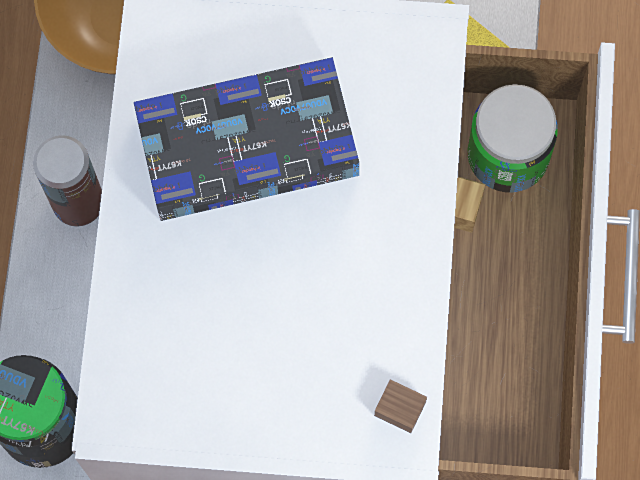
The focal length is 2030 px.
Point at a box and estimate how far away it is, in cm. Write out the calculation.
Pixel: (247, 139)
Edges: (146, 161), (347, 116)
Span in pixels = sqrt((347 - 146)**2 + (161 - 116)**2) = 206 px
Real span ~ 17.4 cm
Distance from the camera = focal length * real span / span in pixels = 2030 * 17.4 / 206 = 171.5 cm
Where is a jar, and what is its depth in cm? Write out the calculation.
Pixel: (512, 138)
Edges: (471, 128), (553, 148)
Span in pixels = sqrt((553 - 471)**2 + (148 - 128)**2) = 84 px
Real span ~ 7.5 cm
Distance from the camera = focal length * real span / span in pixels = 2030 * 7.5 / 84 = 181.2 cm
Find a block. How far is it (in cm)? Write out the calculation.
Pixel: (400, 406)
Edges: (381, 397), (419, 415)
Span in pixels = sqrt((419 - 381)**2 + (415 - 397)**2) = 42 px
Real span ~ 3.4 cm
Distance from the camera = focal length * real span / span in pixels = 2030 * 3.4 / 42 = 164.3 cm
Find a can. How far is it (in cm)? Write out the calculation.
Pixel: (68, 180)
Edges: (44, 192), (93, 169)
Span in pixels = sqrt((93 - 44)**2 + (192 - 169)**2) = 54 px
Real span ~ 5.2 cm
Distance from the camera = focal length * real span / span in pixels = 2030 * 5.2 / 54 = 195.5 cm
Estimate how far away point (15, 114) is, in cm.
297.8
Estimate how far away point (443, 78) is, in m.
1.760
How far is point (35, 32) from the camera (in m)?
3.014
